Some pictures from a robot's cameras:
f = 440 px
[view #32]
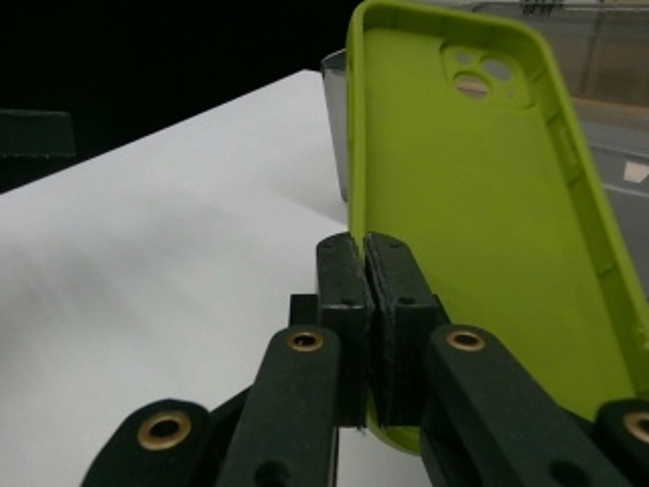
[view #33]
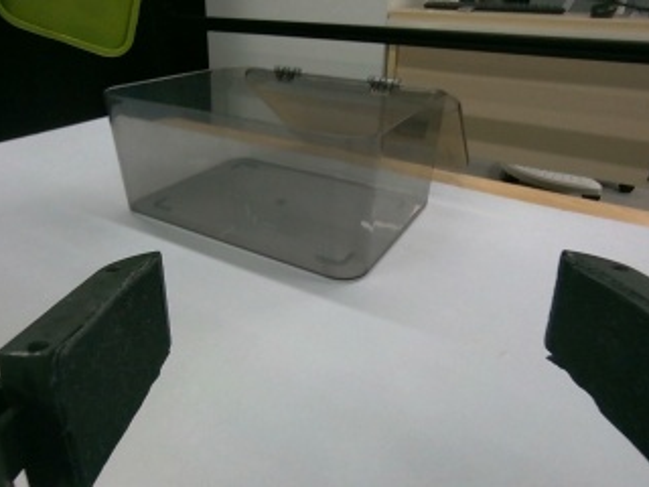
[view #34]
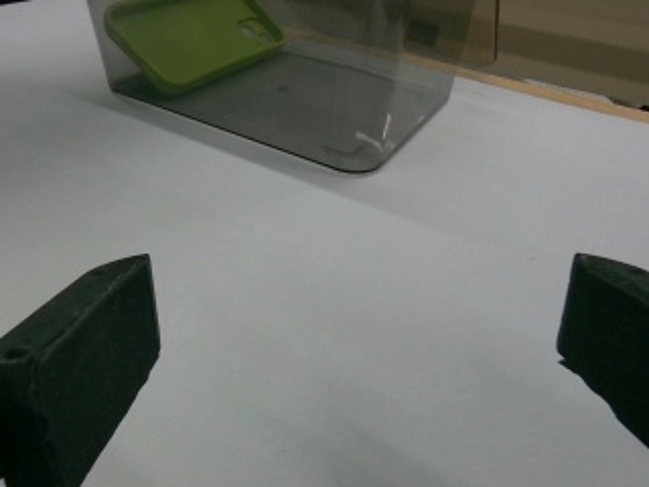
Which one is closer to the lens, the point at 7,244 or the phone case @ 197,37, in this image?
The point at 7,244.
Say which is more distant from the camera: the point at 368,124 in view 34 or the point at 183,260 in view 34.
The point at 368,124 in view 34.
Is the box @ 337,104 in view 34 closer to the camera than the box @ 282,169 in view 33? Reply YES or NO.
YES.
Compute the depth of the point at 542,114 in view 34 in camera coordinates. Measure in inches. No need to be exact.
Approx. 14 inches.
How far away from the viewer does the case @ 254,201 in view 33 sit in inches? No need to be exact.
Approx. 12 inches.
